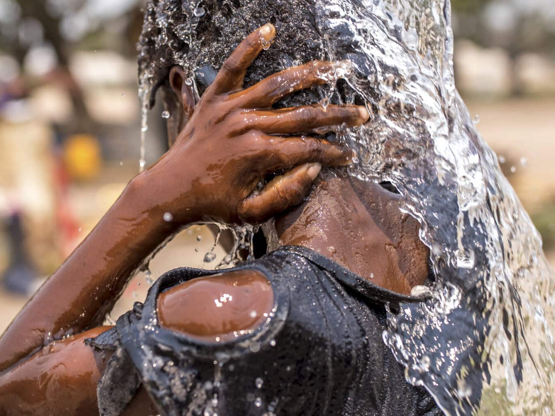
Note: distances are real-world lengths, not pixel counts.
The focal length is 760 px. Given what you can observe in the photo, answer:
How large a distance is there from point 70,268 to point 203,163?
28cm

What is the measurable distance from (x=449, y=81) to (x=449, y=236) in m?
0.31

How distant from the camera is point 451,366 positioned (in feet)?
3.94

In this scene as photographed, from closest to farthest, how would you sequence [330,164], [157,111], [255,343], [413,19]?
[255,343] < [330,164] < [413,19] < [157,111]

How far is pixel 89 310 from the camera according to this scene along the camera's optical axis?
1168mm

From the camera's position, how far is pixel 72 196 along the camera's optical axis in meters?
11.4

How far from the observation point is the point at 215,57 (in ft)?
3.90

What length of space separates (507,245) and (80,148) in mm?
11793

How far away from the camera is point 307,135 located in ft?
3.63

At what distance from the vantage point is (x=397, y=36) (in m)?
1.29

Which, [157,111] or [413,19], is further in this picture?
[157,111]

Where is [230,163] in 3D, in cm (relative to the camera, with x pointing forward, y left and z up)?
(107, 7, 6)

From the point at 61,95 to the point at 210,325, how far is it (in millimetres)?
25121

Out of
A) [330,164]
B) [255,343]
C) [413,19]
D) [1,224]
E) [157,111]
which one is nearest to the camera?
[255,343]

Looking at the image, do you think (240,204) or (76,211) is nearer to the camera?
(240,204)

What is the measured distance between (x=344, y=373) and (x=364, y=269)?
167mm

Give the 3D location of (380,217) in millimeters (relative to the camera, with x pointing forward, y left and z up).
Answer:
(1176, -157, -14)

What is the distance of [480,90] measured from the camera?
130ft

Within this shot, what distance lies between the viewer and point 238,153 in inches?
41.9

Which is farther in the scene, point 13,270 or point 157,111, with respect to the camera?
point 157,111

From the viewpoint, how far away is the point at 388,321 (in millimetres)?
1116

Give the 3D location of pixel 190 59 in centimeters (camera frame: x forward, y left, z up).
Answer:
(122, 14, 24)

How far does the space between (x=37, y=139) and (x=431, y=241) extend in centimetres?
568
